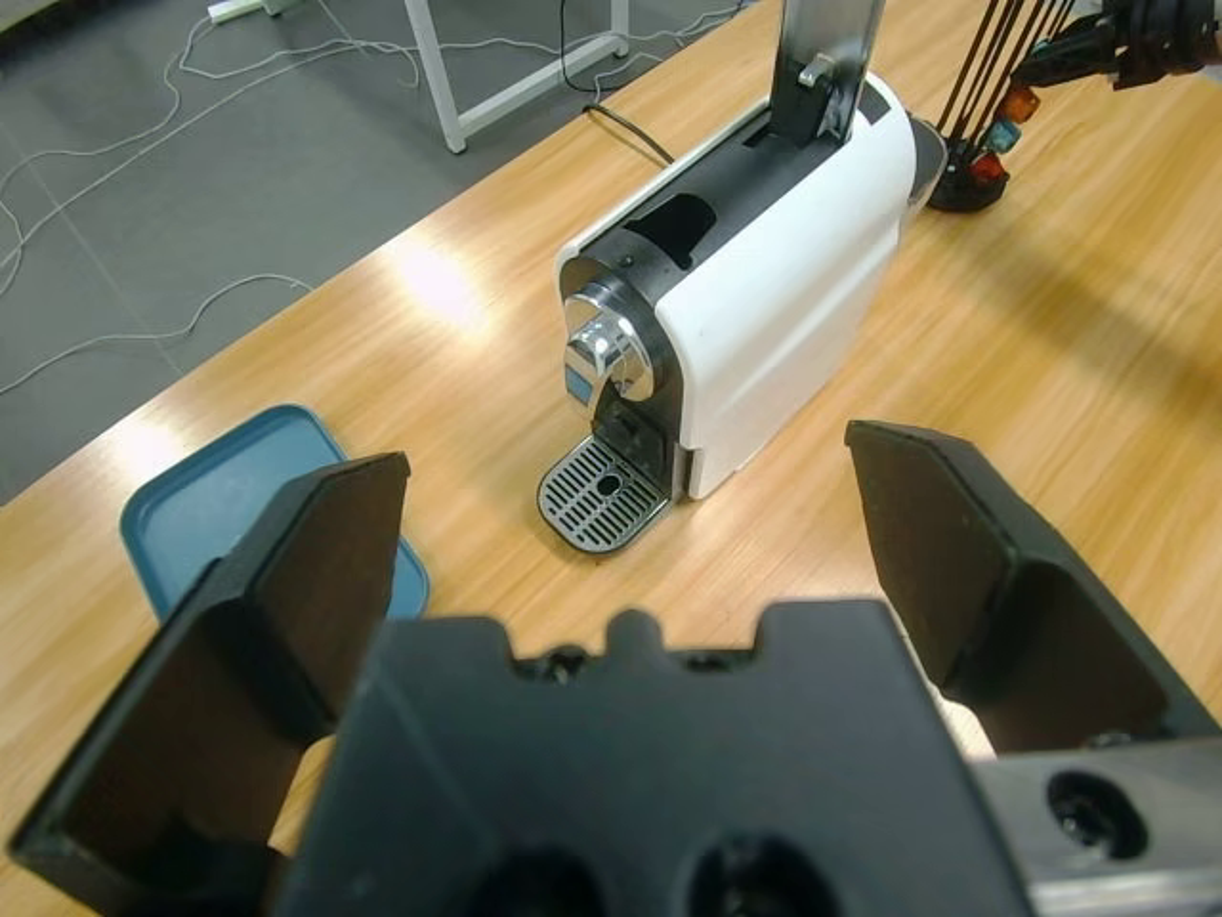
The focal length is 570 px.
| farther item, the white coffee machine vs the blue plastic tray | The blue plastic tray |
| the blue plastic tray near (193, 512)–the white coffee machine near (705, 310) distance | 44 cm |
